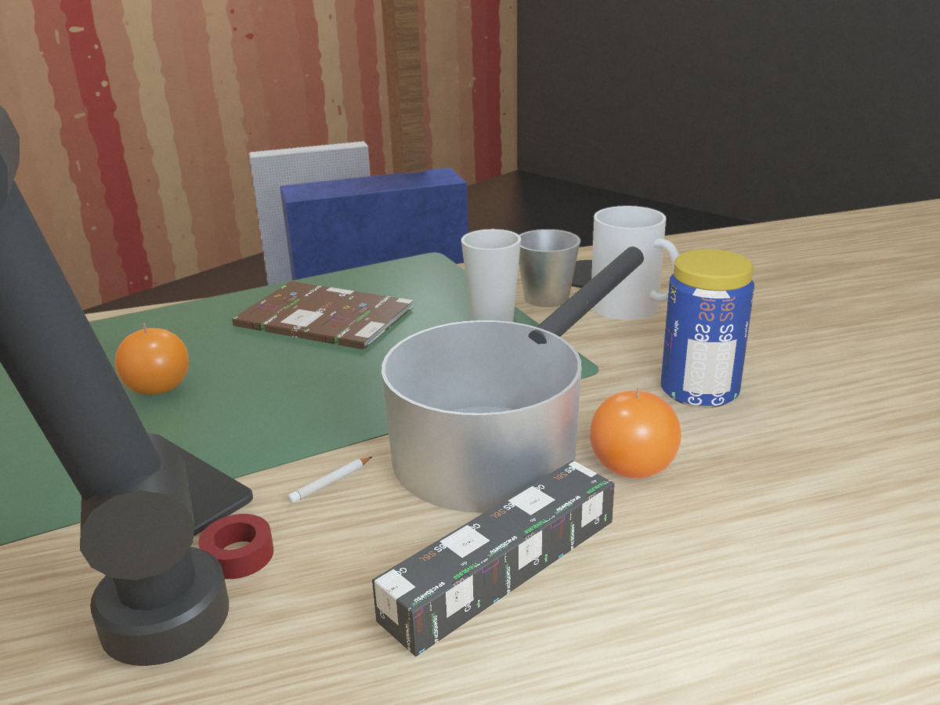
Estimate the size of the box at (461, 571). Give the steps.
Actual size ≈ 20.6 cm
Opposite edges: (381, 626), (601, 476)
Size in pixels = √((601 - 381)² + (626 - 476)²) = 266 px
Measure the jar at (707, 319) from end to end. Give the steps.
Actual size ≈ 15.1 cm
Opposite edges: (699, 406), (715, 250)
Size in pixels = √((715 - 699)² + (406 - 250)²) = 157 px
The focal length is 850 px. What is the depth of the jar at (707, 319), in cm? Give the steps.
Depth = focal length × actual size / size in pixels = 850 × 15.1 / 157 = 81.8 cm
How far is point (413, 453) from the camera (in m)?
0.70
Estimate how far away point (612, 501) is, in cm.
67.3
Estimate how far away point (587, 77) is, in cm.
453.7
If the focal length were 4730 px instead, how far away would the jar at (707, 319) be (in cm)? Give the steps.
Depth = focal length × actual size / size in pixels = 4730 × 15.1 / 157 = 454.9 cm
